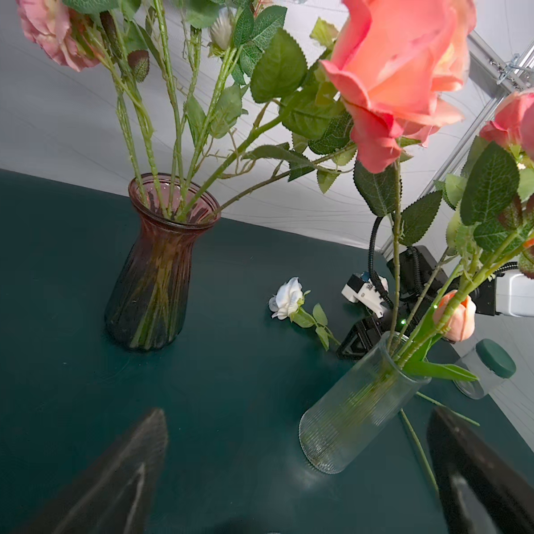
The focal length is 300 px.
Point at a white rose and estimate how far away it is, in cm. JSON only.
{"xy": [283, 305], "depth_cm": 57.9}
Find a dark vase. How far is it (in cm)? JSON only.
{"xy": [147, 306], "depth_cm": 37.9}
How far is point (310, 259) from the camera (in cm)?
79.4
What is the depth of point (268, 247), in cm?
74.6
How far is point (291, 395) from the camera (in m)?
0.472
